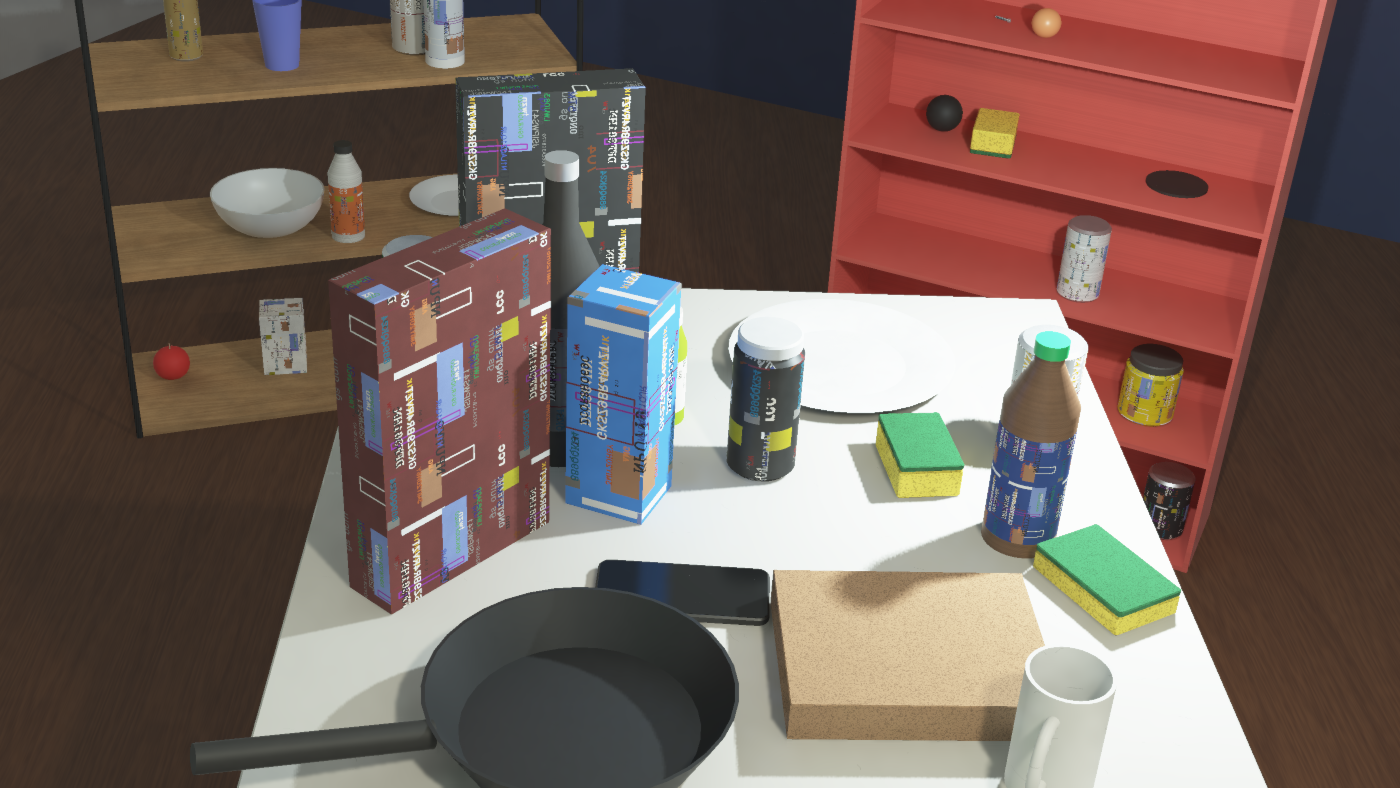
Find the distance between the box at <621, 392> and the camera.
About 4.9 ft.

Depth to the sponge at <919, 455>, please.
About 5.3 ft.

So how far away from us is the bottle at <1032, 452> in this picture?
About 4.9 ft.

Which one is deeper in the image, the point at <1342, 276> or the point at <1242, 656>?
The point at <1342, 276>.

